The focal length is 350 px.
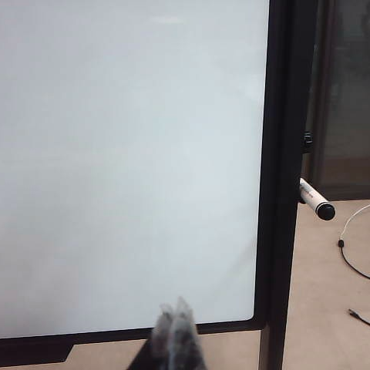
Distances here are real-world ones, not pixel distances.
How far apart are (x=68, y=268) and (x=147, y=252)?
3.37 inches

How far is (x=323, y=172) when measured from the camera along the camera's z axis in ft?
6.588

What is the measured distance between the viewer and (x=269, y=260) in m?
0.379

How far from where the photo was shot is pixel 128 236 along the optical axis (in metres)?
0.367

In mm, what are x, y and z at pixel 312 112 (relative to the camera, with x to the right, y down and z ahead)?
(683, -393, 1854)

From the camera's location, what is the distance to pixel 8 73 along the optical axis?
30.2 centimetres

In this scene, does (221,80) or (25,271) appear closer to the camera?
(221,80)

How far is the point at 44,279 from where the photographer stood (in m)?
0.386

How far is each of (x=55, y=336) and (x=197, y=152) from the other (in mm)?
274

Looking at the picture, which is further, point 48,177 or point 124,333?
point 124,333

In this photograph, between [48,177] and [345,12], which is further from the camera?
[345,12]

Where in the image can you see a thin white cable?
(366,207)

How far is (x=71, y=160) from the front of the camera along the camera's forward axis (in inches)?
13.12

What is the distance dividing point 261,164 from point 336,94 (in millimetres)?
1714

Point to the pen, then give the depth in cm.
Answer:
(315, 200), 30.7 cm

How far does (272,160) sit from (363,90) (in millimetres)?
1778

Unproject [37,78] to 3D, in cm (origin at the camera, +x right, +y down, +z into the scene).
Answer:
(-12.4, -9.0, 30.4)

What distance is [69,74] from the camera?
11.91 inches

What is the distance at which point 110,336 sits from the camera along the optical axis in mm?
418
